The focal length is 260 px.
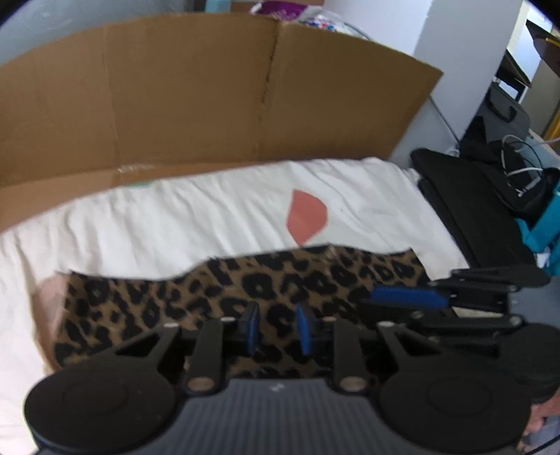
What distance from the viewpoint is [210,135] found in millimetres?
308

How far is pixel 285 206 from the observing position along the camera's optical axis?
295 mm

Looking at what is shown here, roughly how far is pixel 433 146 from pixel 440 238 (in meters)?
0.202

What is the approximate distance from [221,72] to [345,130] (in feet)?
0.589

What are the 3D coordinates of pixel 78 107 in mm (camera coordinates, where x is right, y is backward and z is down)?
(-261, -225, -177)

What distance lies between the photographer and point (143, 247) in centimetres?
22.6

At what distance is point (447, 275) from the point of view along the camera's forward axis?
0.268 meters

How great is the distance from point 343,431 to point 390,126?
370 mm

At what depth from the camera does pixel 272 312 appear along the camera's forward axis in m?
0.174

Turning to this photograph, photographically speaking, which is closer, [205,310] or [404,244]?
[205,310]

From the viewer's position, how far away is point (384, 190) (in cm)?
32.7

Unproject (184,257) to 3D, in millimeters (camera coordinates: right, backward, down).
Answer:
(-88, -231, 13)

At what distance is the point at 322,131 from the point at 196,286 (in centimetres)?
25.8

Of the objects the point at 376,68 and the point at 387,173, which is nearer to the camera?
the point at 376,68

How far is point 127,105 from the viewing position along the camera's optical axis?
0.828 feet

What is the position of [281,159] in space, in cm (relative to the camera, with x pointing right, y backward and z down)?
(0.3, -35.6, -11.9)

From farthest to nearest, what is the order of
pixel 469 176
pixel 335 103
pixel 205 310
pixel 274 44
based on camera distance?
pixel 469 176, pixel 335 103, pixel 274 44, pixel 205 310

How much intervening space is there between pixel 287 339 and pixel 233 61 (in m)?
0.286

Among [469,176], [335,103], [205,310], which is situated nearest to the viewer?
[205,310]

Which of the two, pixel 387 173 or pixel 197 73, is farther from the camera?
pixel 387 173

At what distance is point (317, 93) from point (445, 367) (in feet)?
0.993

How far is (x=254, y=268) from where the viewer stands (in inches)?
7.37

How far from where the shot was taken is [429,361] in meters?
0.061
